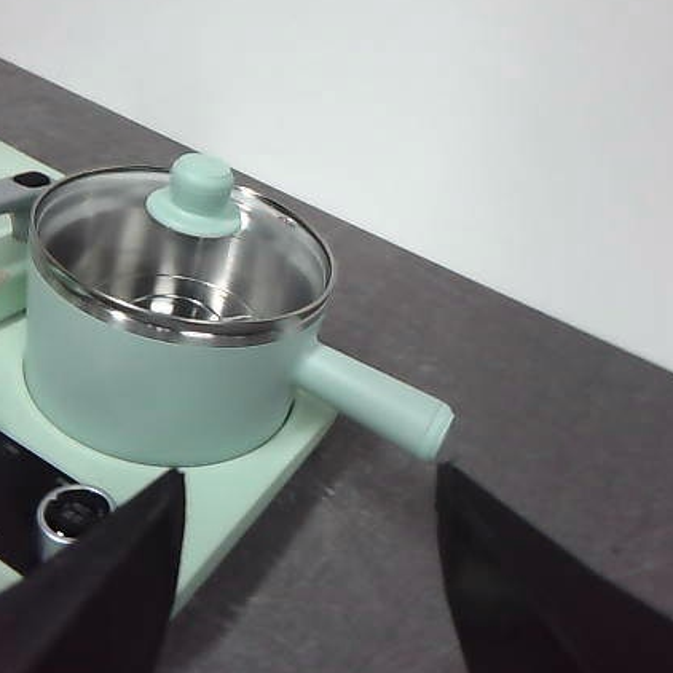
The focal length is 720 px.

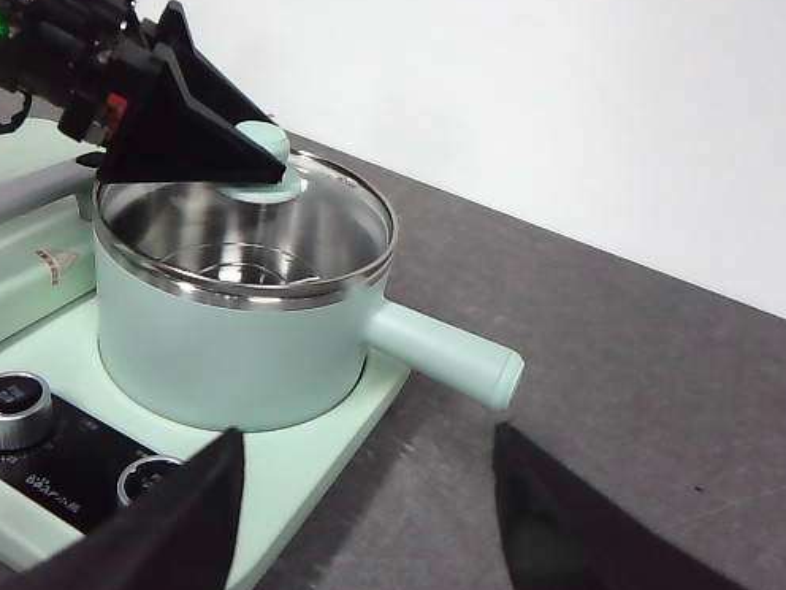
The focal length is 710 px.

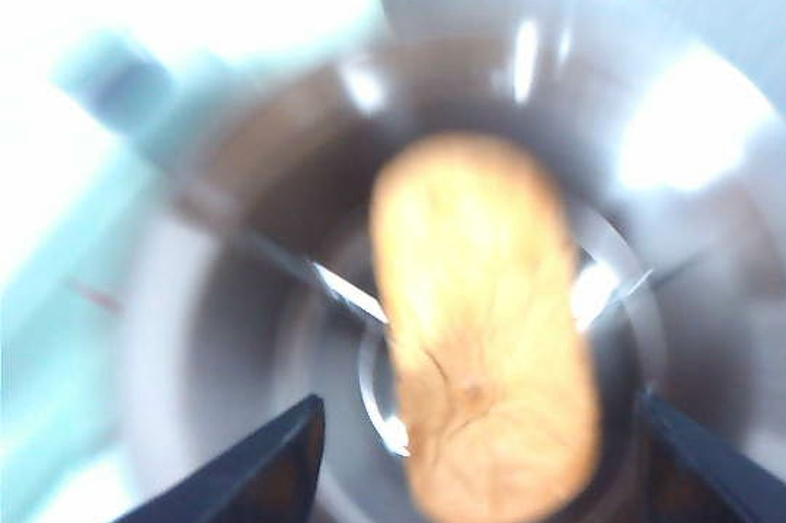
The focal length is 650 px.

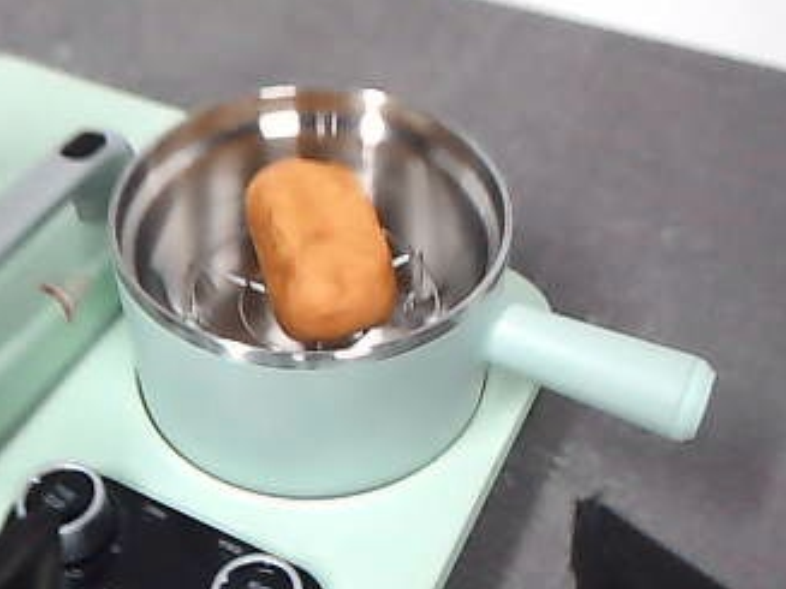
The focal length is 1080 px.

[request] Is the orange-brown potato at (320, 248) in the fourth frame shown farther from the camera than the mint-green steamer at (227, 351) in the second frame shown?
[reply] yes
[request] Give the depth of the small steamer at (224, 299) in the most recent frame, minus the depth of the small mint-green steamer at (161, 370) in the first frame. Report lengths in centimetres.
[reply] 12.5 cm
